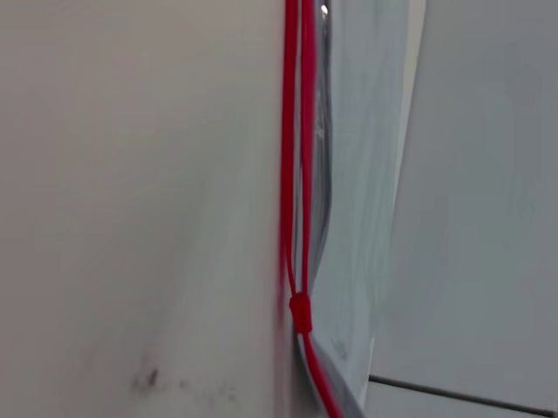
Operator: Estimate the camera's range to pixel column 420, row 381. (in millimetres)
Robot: Close to 359 millimetres.
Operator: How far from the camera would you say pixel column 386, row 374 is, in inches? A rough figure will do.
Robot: I'd estimate 14 inches.
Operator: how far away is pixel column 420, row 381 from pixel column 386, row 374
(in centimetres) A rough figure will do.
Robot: Close to 2 centimetres.
